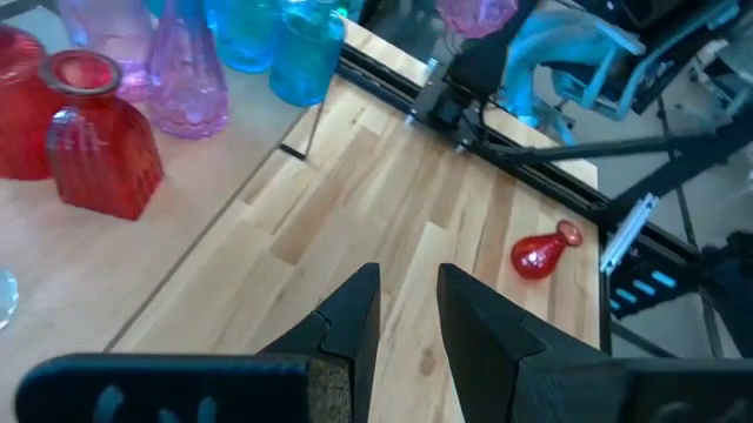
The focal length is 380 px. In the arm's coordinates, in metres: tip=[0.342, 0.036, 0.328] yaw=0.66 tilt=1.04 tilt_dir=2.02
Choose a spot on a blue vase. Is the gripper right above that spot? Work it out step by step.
Blue vase: at (312, 25)
Spot straight below the gripper: below the picture
Offset right in the picture: about -0.043 m
Offset up in the picture: about 0.305 m
Picture right, in the arm's axes = (cos(yaw), sin(yaw)) = (cos(0.66), sin(0.66)) = (0.790, 0.613)
Picture up, in the arm's axes = (-sin(yaw), cos(yaw)) = (-0.613, 0.790)
Move = offset right * picture right + offset up * picture up = -0.043 * (0.790, 0.613) + 0.305 * (-0.613, 0.790) = (-0.221, 0.215) m
Goal = tip + move = (0.342, 0.036) + (-0.221, 0.215) = (0.121, 0.251) m
Distance to move = sqrt((-0.221)^2 + 0.215^2) = 0.308 m
Lined up (within 0.02 m)? 0.308 >= 0.02, so no
